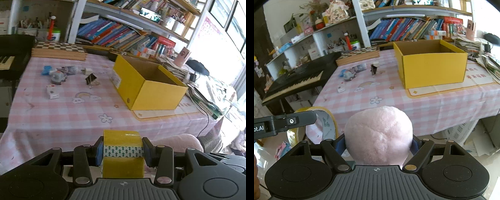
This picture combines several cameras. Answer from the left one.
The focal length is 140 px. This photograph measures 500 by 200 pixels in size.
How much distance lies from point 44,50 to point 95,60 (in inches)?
10.92

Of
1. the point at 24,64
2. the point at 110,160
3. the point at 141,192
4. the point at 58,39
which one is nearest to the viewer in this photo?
the point at 141,192

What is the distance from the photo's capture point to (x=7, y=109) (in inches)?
31.60

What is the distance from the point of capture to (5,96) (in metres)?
0.74

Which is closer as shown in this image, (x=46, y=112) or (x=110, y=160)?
(x=110, y=160)

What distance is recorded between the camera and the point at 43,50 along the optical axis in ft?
1.80

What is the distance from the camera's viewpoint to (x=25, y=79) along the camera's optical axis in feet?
1.28

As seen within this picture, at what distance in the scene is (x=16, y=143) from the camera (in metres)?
0.26

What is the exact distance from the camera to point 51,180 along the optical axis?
5.3 cm

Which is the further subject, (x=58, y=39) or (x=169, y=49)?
(x=169, y=49)

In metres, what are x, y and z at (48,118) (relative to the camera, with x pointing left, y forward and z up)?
(0.183, 0.306, -0.044)

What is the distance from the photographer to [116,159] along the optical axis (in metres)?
0.12

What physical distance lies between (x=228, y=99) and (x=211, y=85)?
72.7 centimetres

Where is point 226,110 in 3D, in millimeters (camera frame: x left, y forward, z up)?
(-1853, 1975, -163)

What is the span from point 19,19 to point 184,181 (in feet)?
3.55

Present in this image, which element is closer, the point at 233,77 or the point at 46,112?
the point at 46,112

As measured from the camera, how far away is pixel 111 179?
6.0 cm

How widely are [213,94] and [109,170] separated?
2.11 metres

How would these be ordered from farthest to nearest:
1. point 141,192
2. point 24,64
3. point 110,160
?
point 24,64 > point 110,160 > point 141,192

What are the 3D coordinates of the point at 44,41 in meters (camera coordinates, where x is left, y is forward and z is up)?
(0.423, 0.625, 0.321)

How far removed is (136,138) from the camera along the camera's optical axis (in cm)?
13.0

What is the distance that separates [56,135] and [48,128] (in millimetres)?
30

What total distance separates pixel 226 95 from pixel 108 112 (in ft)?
8.74
